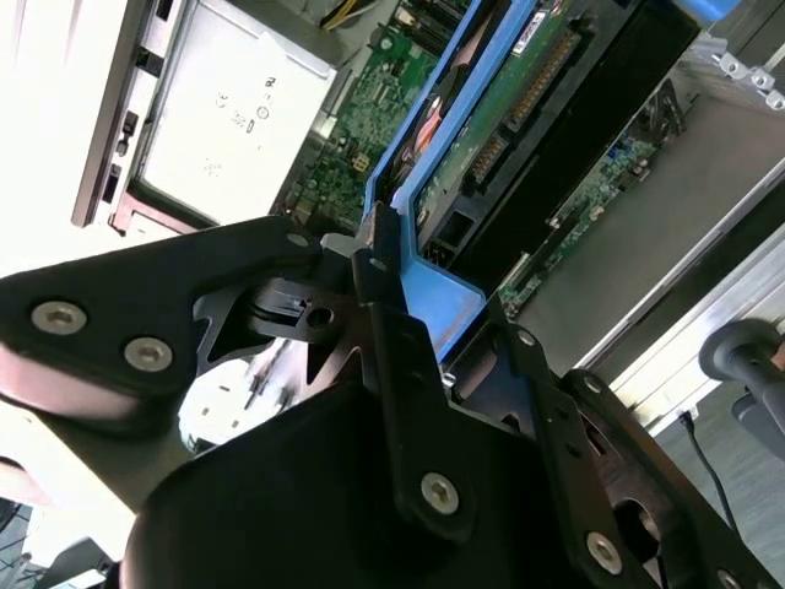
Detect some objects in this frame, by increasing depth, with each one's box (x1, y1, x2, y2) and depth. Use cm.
1. green circuit board: [415, 0, 580, 226], 11.2 cm
2. green circuit board: [288, 27, 437, 232], 38.3 cm
3. green circuit board: [499, 135, 656, 319], 41.4 cm

